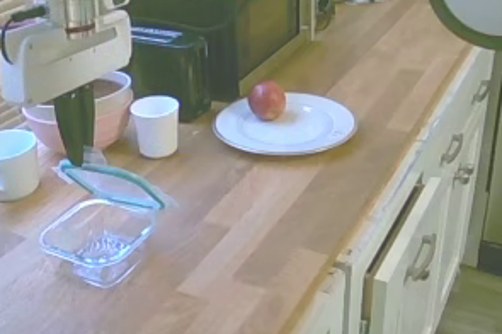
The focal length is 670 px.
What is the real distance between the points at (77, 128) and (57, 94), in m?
0.047
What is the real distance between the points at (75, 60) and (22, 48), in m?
0.084
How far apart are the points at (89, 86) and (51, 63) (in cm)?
8.1
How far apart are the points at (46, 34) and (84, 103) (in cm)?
11.1
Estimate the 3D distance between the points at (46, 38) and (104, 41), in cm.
10.1
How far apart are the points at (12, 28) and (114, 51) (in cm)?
15.9
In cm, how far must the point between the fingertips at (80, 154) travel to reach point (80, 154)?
1.3
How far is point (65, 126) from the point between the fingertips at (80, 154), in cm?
4.3
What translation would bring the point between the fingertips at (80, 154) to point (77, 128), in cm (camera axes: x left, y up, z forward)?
-0.1, 3.0, -3.2
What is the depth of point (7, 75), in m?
0.691
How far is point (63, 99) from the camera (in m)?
0.769
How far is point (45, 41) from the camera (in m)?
0.703
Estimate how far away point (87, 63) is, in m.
0.771
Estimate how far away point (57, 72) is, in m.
0.727
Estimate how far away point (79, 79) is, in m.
0.763
